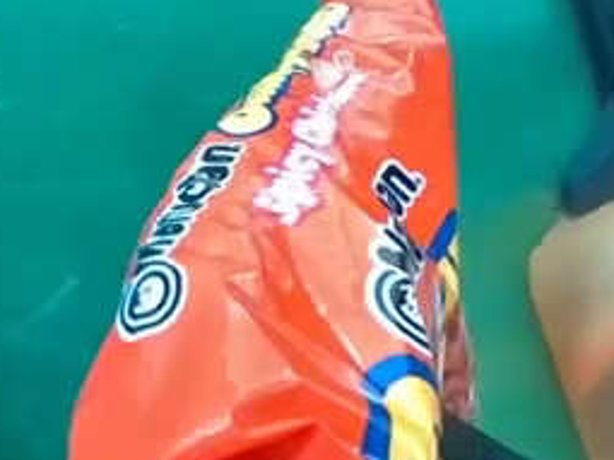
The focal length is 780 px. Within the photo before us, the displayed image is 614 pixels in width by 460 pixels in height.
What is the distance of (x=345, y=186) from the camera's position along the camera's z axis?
8.4cm

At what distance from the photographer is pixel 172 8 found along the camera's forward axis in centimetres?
16.3

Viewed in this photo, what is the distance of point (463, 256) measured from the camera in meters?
0.260

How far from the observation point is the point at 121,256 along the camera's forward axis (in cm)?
13.2

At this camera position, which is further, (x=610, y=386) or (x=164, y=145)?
(x=610, y=386)

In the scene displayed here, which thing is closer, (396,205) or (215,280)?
(215,280)

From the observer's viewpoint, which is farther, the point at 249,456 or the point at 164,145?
the point at 164,145

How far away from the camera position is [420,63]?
0.111 meters

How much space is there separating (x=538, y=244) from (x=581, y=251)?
0.018 metres

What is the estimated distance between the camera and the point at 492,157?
0.305 metres

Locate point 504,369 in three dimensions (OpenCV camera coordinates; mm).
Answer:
(64, 46, 262)

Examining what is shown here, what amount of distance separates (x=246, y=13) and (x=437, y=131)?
9.6 cm

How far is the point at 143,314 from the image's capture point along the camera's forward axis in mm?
67

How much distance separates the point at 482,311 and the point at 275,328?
0.670 ft

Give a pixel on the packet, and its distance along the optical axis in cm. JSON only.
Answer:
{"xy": [273, 364], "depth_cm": 6.2}

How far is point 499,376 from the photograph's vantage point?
0.257 meters

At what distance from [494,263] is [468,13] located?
0.103m

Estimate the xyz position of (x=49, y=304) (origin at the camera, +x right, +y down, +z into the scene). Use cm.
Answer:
(-4.0, 1.1, 11.7)
